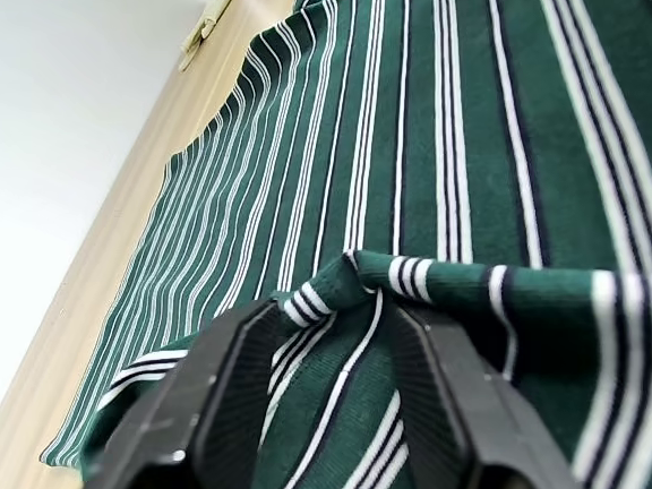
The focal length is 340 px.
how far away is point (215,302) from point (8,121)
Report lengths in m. about 0.69 m
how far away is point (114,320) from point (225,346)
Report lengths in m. about 0.29 m
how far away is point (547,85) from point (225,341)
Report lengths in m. about 0.12 m
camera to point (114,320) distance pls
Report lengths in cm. about 30 cm
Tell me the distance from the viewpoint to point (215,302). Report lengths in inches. about 7 in
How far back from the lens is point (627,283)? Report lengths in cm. about 7 cm
